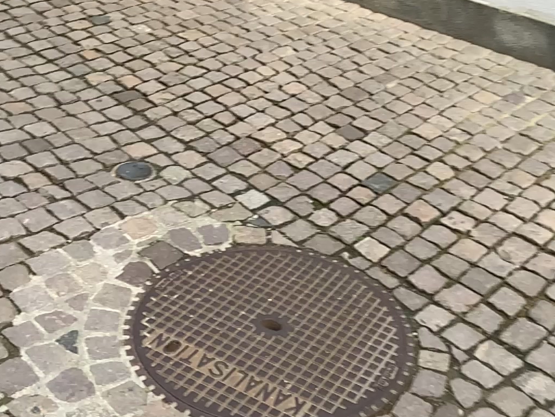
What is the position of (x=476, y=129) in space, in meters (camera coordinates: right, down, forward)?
(0.74, -0.29, 3.15)

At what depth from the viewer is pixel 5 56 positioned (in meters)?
3.51

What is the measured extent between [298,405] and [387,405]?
0.21 metres

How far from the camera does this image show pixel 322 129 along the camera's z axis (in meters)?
3.15

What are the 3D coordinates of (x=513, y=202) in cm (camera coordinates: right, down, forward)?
(76, -2, 277)

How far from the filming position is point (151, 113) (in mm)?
3196

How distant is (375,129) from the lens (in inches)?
124

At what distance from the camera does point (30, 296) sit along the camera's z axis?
2.24 meters

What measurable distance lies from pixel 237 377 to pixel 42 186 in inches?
39.5

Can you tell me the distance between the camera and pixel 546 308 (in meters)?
2.35

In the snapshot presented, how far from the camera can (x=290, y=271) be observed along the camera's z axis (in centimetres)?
244

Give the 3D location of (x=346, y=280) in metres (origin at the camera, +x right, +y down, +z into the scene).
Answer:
(0.20, 0.20, 2.43)

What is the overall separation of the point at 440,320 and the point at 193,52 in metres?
1.83

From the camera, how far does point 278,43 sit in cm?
375

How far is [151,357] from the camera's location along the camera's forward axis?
2.10 metres
